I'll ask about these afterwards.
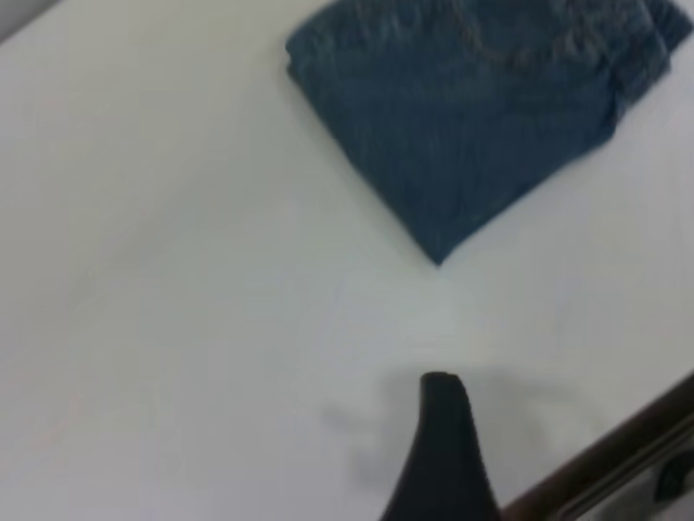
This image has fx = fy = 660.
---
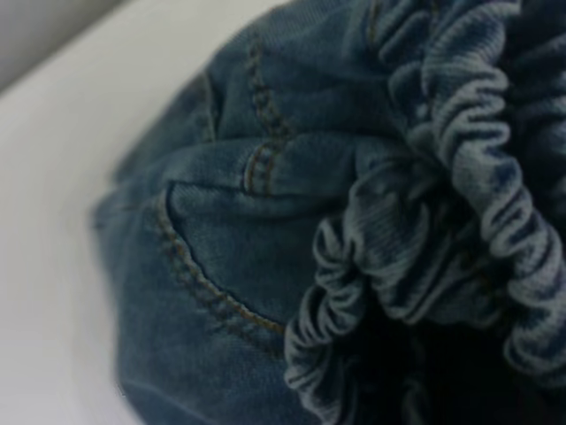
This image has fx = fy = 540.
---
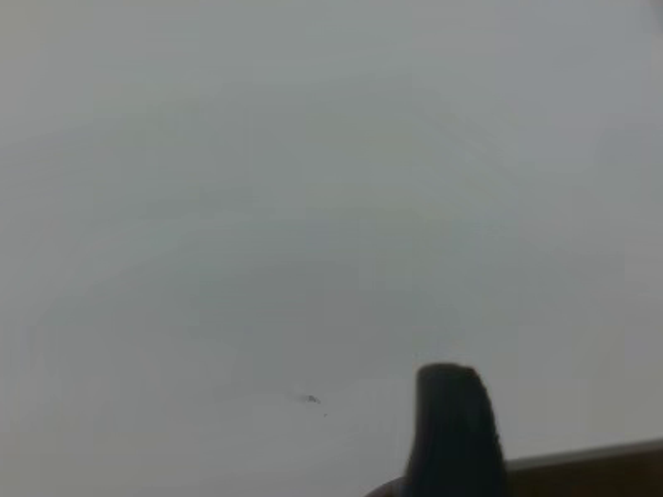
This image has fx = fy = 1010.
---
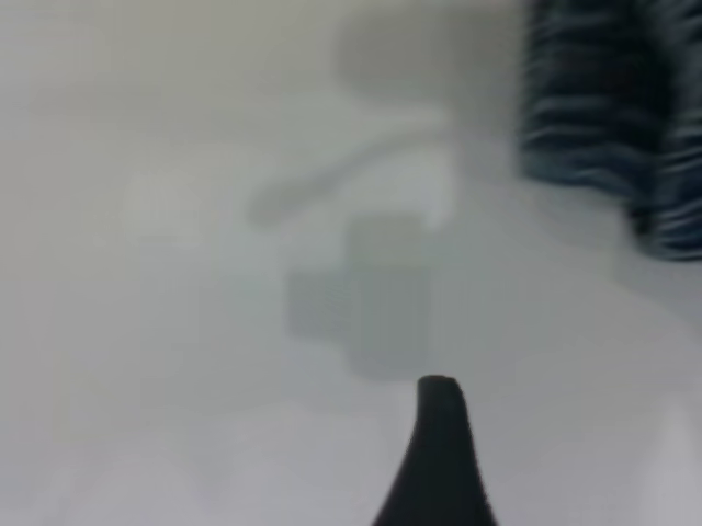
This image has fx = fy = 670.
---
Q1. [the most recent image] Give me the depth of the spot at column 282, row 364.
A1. 19.1 centimetres

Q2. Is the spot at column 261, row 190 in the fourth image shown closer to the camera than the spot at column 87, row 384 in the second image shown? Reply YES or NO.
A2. YES

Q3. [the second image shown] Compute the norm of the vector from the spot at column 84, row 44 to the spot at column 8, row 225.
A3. 11.3 centimetres

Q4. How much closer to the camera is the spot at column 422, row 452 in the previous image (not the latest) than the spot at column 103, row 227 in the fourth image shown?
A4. 9.0 centimetres

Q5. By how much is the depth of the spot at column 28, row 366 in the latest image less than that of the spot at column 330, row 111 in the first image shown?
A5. 32.0 centimetres

